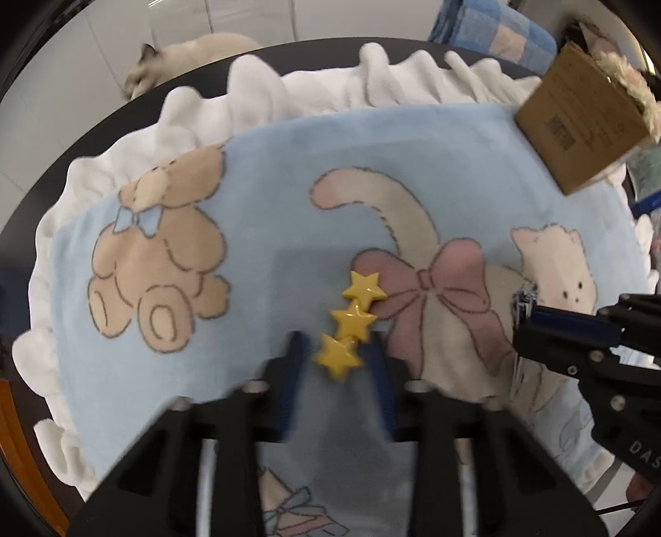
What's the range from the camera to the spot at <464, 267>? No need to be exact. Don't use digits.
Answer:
Thirteen centimetres.
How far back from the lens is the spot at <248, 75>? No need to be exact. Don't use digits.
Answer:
Thirteen centimetres.
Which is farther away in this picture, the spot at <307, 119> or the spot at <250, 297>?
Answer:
The spot at <307, 119>.
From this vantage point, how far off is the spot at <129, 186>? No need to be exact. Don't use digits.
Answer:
Twelve centimetres.
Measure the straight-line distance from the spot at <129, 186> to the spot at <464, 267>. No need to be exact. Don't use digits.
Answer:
Twenty-one centimetres.
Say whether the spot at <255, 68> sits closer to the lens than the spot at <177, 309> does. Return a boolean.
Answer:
False
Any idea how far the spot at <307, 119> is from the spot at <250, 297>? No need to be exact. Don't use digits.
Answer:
Twelve centimetres.
